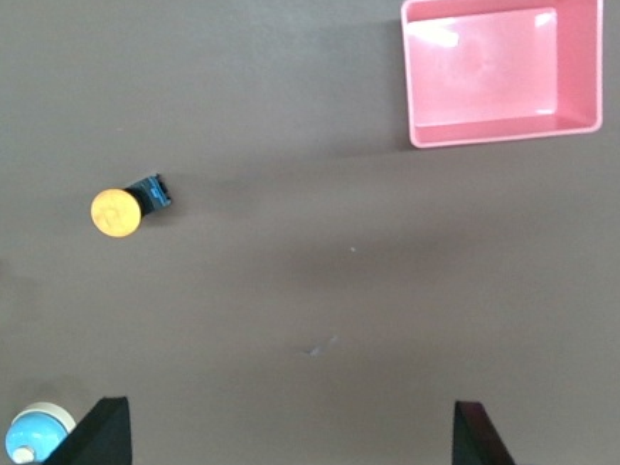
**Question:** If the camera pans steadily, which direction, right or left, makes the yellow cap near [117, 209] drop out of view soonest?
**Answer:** right

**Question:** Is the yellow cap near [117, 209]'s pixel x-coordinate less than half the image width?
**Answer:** yes

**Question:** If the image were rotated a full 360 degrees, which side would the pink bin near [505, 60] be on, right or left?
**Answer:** right

